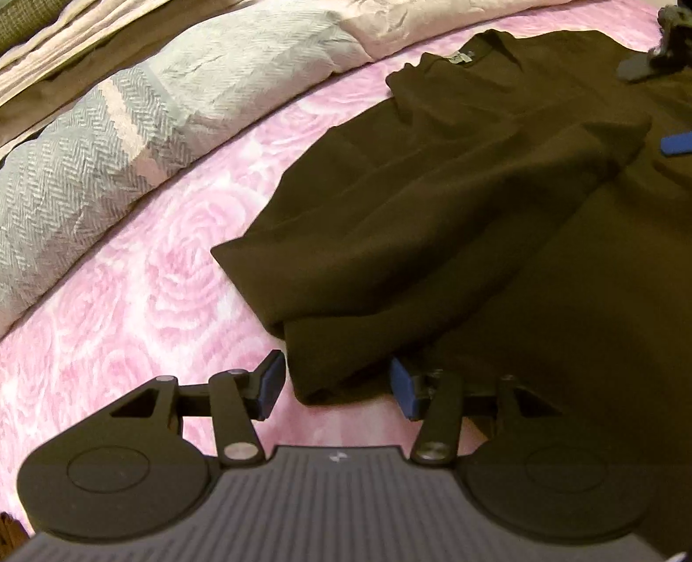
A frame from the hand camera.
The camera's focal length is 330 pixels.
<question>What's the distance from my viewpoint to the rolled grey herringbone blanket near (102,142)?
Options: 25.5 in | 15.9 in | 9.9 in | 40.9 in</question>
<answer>9.9 in</answer>
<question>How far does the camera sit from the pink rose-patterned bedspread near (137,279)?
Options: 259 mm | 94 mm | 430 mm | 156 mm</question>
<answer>259 mm</answer>
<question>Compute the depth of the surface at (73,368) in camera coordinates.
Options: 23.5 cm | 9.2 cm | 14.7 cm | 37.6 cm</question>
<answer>23.5 cm</answer>
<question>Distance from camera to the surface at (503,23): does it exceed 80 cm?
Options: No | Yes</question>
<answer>No</answer>
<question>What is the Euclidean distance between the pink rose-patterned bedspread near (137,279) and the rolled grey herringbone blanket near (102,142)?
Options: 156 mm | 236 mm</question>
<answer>156 mm</answer>
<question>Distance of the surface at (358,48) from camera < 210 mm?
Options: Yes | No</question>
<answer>No</answer>
